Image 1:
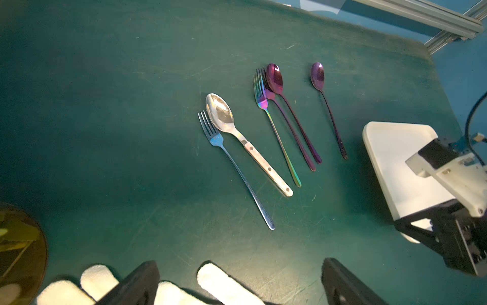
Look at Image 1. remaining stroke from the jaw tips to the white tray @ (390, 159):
22.3 cm
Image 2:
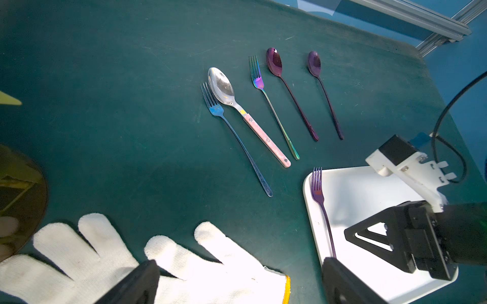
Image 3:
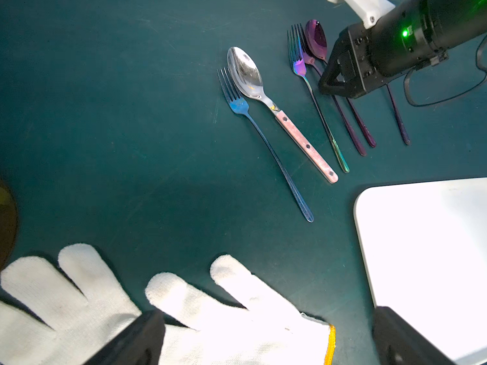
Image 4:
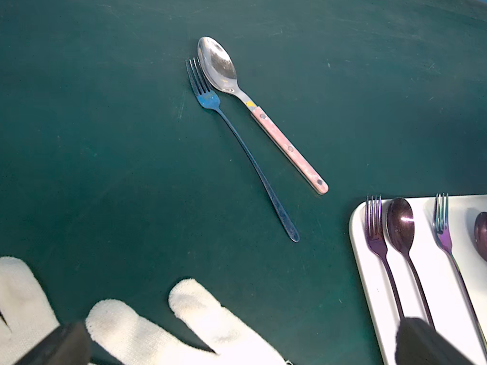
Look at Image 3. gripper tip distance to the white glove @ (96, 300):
18.5 cm
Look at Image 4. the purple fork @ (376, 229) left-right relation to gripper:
right
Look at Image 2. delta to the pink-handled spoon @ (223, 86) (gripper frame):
left: 2.9 cm, up: 6.3 cm, forward: 25.5 cm
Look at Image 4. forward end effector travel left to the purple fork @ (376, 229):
19.4 cm
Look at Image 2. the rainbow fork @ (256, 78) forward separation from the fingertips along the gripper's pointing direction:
31.0 cm
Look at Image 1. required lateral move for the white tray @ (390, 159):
right
